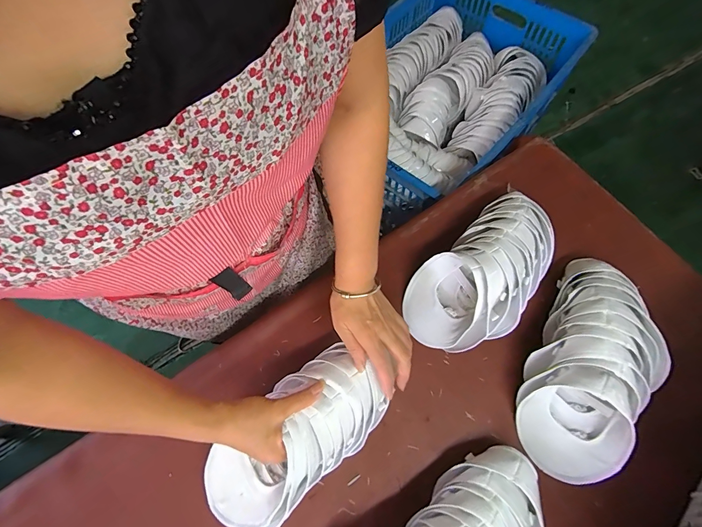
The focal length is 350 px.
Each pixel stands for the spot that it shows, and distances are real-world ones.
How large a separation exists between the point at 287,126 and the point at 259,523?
1.555 feet

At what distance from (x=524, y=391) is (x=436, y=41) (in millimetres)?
962

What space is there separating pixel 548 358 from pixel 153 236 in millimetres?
526

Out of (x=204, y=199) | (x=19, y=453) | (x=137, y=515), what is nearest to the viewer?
(x=204, y=199)

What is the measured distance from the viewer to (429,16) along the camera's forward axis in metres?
1.107

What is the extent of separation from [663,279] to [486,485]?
47.8cm

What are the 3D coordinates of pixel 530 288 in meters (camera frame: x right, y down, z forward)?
(0.258, 0.036, 0.510)

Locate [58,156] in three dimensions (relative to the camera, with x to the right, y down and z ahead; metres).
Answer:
(-0.126, -0.046, 0.153)

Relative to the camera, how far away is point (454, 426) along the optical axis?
0.533 m

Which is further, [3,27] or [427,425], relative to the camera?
[427,425]

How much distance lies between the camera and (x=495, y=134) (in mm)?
893

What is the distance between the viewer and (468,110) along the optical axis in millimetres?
970

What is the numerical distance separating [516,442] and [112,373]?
1.748 feet

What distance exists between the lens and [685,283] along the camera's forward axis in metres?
0.595

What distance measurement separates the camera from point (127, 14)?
0.160m

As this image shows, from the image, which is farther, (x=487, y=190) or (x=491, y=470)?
(x=487, y=190)

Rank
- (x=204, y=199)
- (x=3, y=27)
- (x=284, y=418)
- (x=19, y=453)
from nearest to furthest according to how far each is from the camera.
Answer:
(x=3, y=27) → (x=204, y=199) → (x=284, y=418) → (x=19, y=453)

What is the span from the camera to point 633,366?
45.1cm

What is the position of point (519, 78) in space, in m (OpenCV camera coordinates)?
(0.452, -0.499, 0.955)

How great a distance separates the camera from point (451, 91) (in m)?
0.967

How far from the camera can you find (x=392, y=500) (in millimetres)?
495

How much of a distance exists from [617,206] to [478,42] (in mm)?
712

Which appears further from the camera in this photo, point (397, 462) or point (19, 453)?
point (19, 453)
